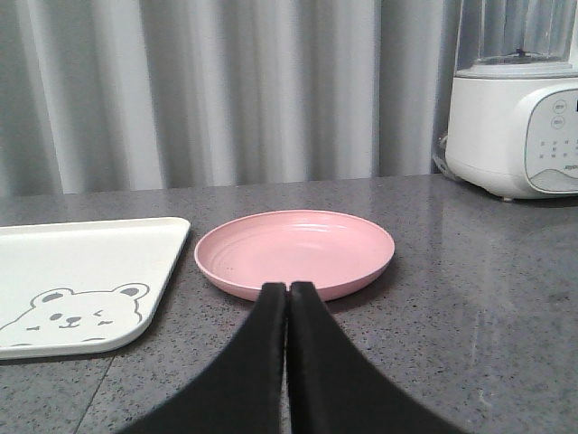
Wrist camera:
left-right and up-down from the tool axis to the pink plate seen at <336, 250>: right by 5.4 cm, then down by 14.8 cm
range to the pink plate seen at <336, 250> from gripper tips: 36.3 cm
